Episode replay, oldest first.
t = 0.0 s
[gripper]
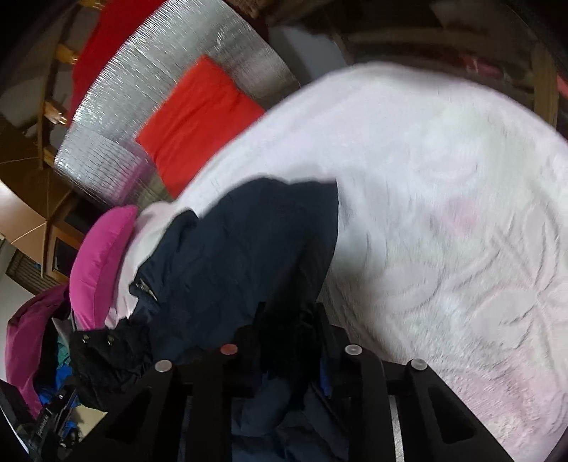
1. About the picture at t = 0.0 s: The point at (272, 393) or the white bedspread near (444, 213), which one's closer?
the point at (272, 393)
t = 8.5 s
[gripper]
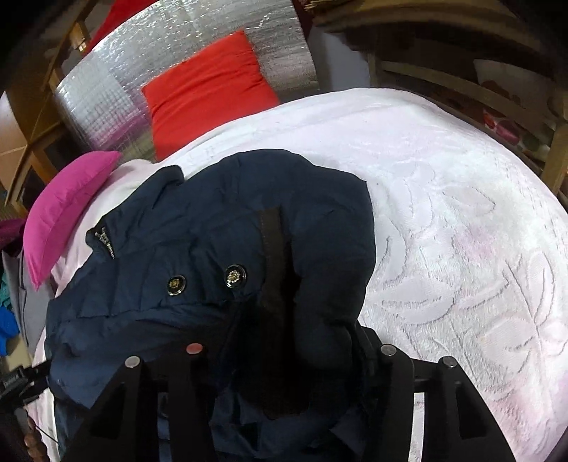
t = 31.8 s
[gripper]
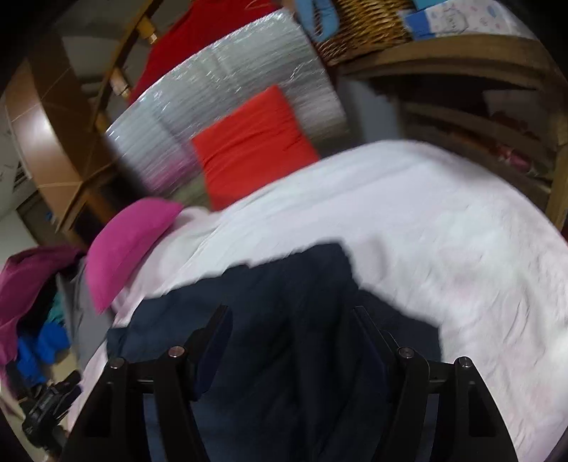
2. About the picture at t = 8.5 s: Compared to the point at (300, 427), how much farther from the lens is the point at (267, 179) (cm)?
8.8 cm
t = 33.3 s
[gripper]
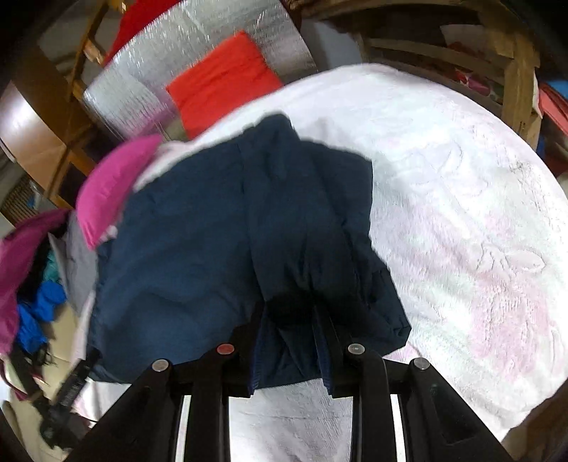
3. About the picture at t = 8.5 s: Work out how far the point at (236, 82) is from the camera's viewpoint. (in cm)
46.5 cm
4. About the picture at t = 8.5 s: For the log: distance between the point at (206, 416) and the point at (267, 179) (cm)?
15.6 cm
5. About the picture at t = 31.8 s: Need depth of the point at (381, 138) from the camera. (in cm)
81.3 cm
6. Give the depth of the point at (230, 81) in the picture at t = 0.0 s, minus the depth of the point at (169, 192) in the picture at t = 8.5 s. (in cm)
29.9 cm
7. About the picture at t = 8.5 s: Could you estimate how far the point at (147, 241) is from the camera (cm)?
19.2 cm
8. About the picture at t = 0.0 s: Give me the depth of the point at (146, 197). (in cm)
82.0 cm
